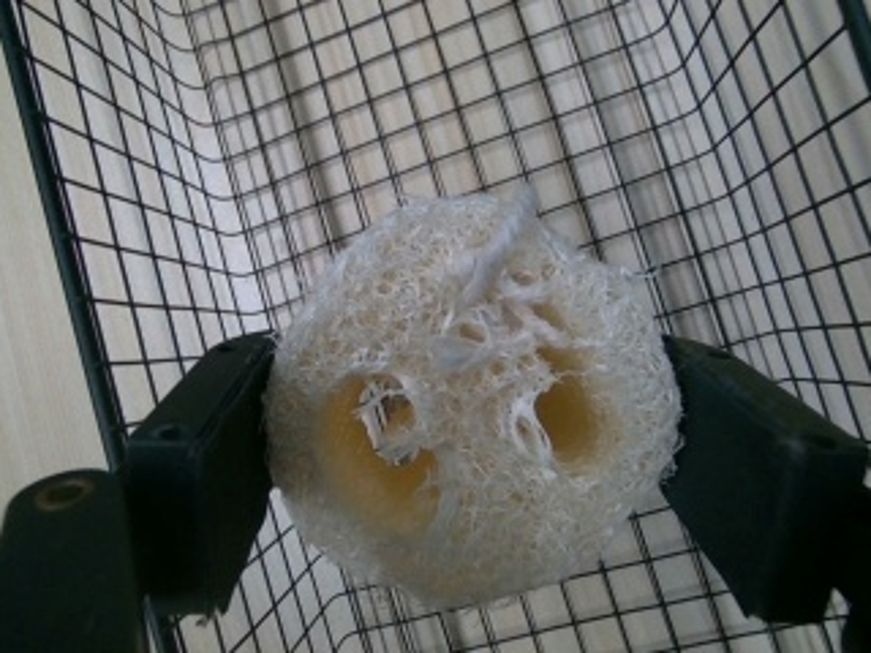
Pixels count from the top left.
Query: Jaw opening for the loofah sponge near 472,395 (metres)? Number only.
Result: 0.048
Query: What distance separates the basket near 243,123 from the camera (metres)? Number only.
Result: 0.196
